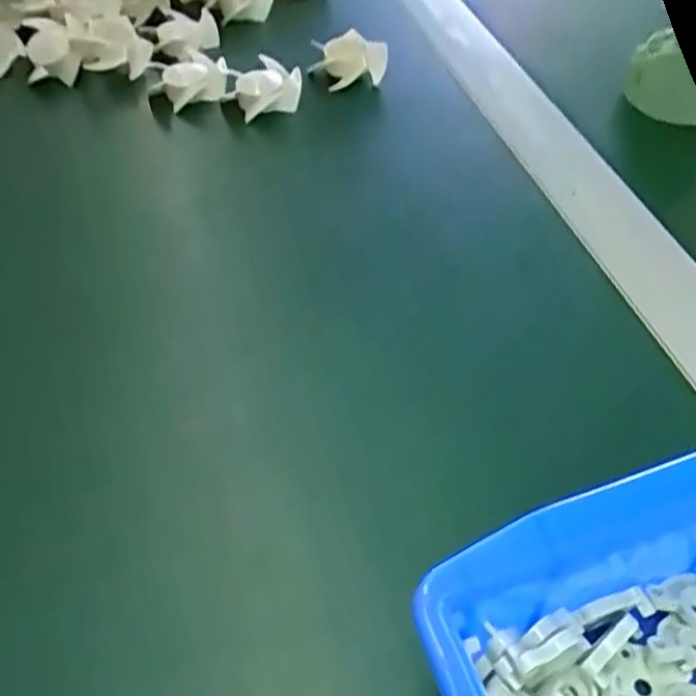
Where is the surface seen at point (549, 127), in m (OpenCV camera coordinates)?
(0.107, -0.117, 0.386)

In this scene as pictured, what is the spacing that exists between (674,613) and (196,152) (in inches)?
12.21

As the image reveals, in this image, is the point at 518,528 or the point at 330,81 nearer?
the point at 518,528

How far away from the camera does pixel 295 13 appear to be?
1.397 feet

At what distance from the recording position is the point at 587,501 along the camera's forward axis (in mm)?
194

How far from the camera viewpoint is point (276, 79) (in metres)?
0.38

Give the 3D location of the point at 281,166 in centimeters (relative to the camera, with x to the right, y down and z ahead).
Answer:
(-3.6, -9.7, 38.7)

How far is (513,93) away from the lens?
0.41 m

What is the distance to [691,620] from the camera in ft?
0.70

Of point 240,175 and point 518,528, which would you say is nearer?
point 518,528

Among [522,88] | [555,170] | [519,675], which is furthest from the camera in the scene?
[522,88]

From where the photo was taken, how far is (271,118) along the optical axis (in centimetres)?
38.7

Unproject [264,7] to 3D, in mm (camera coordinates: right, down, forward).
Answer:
(-50, -206, 439)

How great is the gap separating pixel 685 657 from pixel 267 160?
0.29 m

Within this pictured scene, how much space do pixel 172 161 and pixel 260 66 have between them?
6.9 centimetres

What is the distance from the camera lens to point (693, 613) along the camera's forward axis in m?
0.21

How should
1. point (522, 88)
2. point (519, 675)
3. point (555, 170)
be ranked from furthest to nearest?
point (522, 88) → point (555, 170) → point (519, 675)

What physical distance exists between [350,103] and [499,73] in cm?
9.1

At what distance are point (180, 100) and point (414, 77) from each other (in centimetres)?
13.0

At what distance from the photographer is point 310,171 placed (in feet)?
1.28

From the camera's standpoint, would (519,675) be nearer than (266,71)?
Yes

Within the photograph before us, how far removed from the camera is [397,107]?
40.3 centimetres

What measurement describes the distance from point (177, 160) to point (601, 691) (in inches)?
12.43
